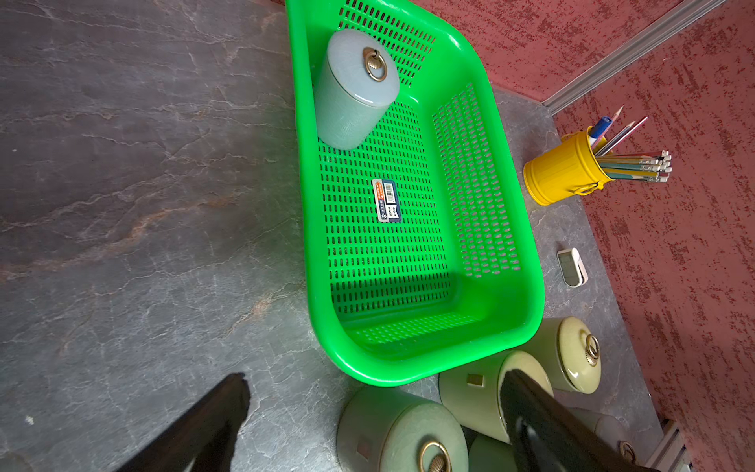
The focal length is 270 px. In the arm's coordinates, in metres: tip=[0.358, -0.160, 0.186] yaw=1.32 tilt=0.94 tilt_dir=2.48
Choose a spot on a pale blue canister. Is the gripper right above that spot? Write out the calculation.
Pale blue canister: at (358, 82)
Going straight down, the gripper lands at: (280, 358)
Gap right in the image ~ 0.025 m
Gap up in the image ~ 0.225 m
Image right, in the arm's axes = (cos(yaw), sin(yaw)) = (cos(1.32), sin(1.32)) = (0.248, 0.969)
Image up, in the arm's axes = (-sin(yaw), cos(yaw)) = (-0.969, 0.248)
Move = gap right * image right + gap up * image up = 0.025 * (0.248, 0.969) + 0.225 * (-0.969, 0.248) = (-0.212, 0.080) m
Goal = tip + move = (0.358, -0.160) + (-0.212, 0.080) = (0.146, -0.080) m
Distance to move = sqrt((-0.212)**2 + 0.080**2) = 0.227 m
Lined up (within 0.02 m)? 0.227 >= 0.02, so no
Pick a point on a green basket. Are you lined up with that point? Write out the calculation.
Green basket: at (426, 290)
Going straight down, the gripper lands at: (280, 358)
Gap right in the image ~ 0.168 m
Gap up in the image ~ 0.070 m
Image right, in the arm's axes = (cos(yaw), sin(yaw)) = (cos(1.32), sin(1.32)) = (0.248, 0.969)
Image up, in the arm's axes = (-sin(yaw), cos(yaw)) = (-0.969, 0.248)
Move = gap right * image right + gap up * image up = 0.168 * (0.248, 0.969) + 0.070 * (-0.969, 0.248) = (-0.026, 0.180) m
Goal = tip + move = (0.358, -0.160) + (-0.026, 0.180) = (0.332, 0.020) m
Distance to move = sqrt((-0.026)**2 + 0.180**2) = 0.182 m
Lined up (within 0.02 m)? 0.182 >= 0.02, so no
